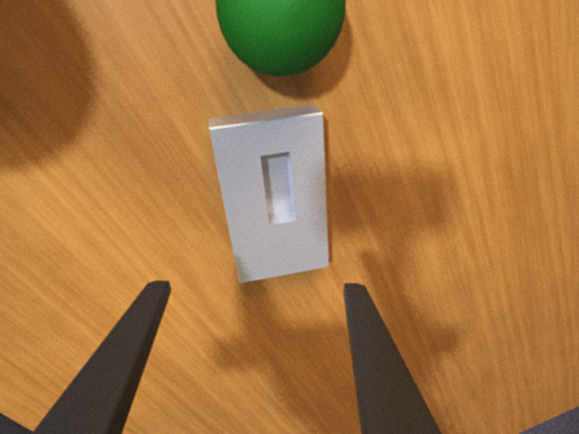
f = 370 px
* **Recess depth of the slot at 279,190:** 0.009 meters
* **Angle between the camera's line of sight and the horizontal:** 59 degrees
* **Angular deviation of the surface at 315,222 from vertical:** 90 degrees
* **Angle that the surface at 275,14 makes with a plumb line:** 78 degrees
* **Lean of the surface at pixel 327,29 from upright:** 52 degrees
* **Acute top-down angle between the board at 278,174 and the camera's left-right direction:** 85 degrees
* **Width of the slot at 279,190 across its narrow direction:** 0.012 meters
